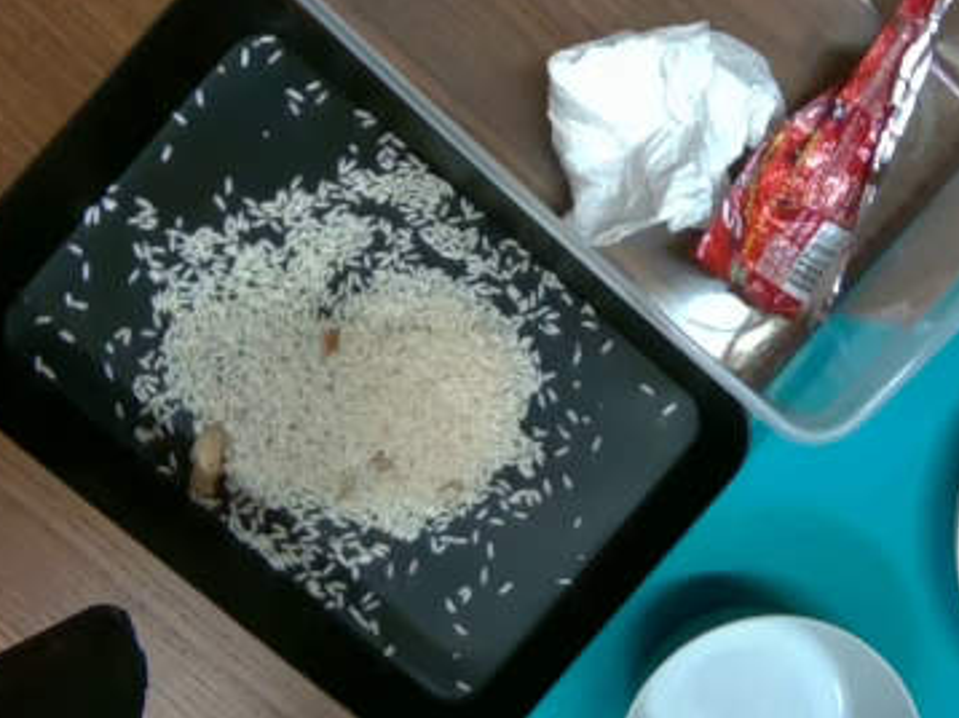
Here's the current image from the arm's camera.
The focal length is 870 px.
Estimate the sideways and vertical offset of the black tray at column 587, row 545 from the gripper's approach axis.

Right: 1.0 centimeters, then down: 16.4 centimeters

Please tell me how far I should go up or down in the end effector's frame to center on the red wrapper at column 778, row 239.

Down: 3.5 centimeters

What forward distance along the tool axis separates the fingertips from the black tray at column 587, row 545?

Roughly 22.3 centimeters

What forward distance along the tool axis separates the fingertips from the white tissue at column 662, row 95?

Roughly 24.7 centimeters

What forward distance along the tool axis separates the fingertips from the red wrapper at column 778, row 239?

Roughly 24.2 centimeters

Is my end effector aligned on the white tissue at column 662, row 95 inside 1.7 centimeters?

No

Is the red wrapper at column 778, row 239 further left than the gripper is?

No

